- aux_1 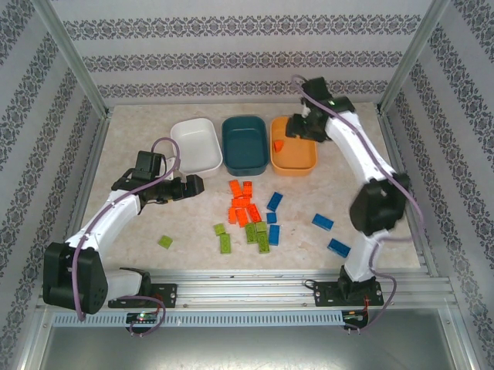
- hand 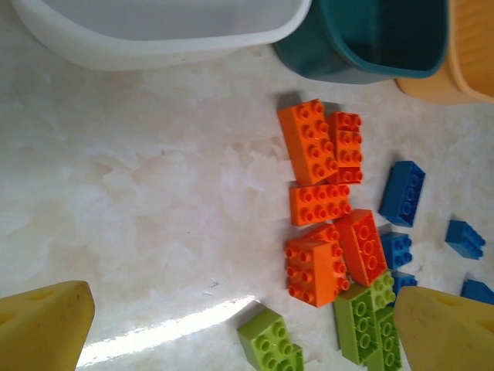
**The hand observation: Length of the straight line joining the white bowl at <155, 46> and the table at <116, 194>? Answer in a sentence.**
The estimated distance from the table at <116, 194> to the white bowl at <155, 46> is 9cm.

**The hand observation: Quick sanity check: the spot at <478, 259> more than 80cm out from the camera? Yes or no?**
No

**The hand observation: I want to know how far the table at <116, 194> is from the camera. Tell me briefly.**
The depth at the table at <116, 194> is 18cm.

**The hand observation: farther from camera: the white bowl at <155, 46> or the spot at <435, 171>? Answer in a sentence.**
In terms of distance to the camera, between the white bowl at <155, 46> and the spot at <435, 171> the larger belongs to the spot at <435, 171>.

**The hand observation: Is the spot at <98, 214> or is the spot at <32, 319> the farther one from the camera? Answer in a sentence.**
Checking the spot at <98, 214> against the spot at <32, 319>, the farther from the camera turns out to be the spot at <98, 214>.

